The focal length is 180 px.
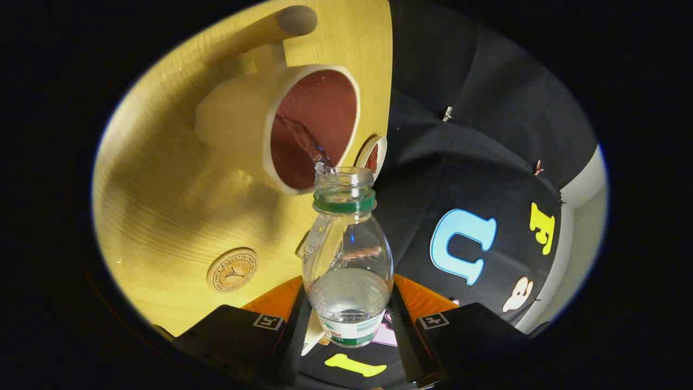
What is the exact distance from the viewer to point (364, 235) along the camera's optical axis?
9.5cm

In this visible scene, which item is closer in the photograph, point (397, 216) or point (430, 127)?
point (397, 216)

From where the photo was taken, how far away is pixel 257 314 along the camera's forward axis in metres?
0.066

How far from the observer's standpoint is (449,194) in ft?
2.262

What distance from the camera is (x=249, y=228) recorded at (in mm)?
211

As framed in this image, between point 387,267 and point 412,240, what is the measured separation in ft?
1.920

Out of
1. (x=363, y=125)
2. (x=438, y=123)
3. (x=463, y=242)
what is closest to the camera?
(x=363, y=125)

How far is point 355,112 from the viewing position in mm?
103

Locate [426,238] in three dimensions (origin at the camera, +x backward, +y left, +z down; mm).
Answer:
(-627, -292, 158)

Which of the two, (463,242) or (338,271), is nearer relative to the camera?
(338,271)

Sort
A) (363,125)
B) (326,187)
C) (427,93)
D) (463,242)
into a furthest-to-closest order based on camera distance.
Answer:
(427,93), (463,242), (363,125), (326,187)

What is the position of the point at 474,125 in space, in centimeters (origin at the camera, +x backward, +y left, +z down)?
(-70.2, -67.1, -47.9)

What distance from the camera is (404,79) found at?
2.183 feet

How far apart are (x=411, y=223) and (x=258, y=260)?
0.562m

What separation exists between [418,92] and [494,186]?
2.217 ft

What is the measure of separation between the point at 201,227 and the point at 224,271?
3.60 inches

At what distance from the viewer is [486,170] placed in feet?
2.357

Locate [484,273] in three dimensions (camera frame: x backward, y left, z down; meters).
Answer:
(-0.537, -0.573, 0.349)

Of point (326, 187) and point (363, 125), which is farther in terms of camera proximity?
point (363, 125)

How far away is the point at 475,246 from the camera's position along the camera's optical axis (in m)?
0.585

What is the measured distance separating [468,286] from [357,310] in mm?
722

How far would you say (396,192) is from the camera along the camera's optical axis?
2.372 ft

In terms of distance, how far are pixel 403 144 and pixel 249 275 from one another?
87.7 centimetres
